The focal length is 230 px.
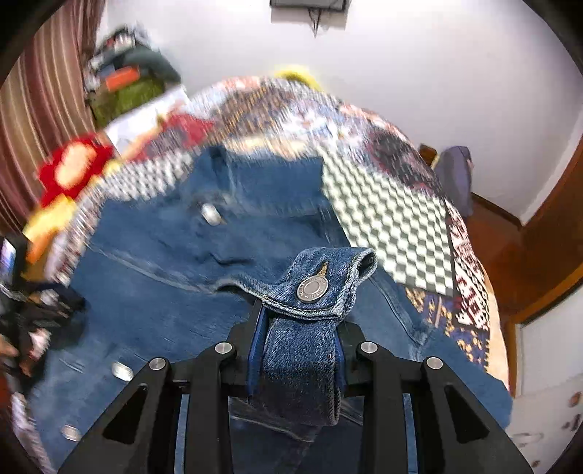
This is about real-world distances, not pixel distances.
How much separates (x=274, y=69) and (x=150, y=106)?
2.582 feet

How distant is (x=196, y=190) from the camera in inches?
9.96

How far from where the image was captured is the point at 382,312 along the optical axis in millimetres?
205

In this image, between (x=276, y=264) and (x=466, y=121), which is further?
(x=466, y=121)

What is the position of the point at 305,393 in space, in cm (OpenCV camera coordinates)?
(0.5, 6.3, 7.4)

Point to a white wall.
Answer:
[420,65]

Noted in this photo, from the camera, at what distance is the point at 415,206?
328mm

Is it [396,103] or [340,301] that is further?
[396,103]

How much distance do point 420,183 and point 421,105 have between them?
1074mm

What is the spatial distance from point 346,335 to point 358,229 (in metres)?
0.223

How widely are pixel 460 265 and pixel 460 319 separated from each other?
89 millimetres

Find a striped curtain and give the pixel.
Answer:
(32, 119)

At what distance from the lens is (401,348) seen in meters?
0.181

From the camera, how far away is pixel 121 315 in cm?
18.5

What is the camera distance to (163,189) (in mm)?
333

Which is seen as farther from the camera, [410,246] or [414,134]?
[414,134]

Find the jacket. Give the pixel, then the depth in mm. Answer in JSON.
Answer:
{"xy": [164, 261], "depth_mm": 222}

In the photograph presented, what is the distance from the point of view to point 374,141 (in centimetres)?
46.7

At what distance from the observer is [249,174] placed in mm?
266

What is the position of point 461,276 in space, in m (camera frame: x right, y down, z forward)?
(0.239, 0.052, 0.245)
